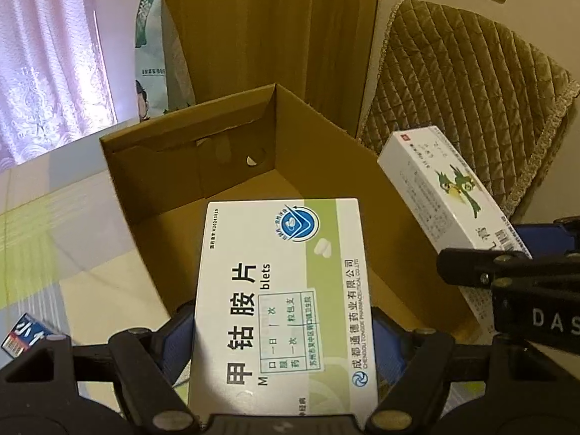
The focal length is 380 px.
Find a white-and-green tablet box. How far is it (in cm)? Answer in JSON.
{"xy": [284, 299], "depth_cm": 14.3}
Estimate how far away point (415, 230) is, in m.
0.309
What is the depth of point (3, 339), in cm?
30.7
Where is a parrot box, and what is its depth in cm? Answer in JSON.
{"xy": [447, 188], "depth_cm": 18.5}
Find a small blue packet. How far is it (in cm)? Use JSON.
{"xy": [23, 334], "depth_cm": 28.6}
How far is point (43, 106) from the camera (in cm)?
116.0
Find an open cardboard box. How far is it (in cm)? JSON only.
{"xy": [191, 143], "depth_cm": 39.9}
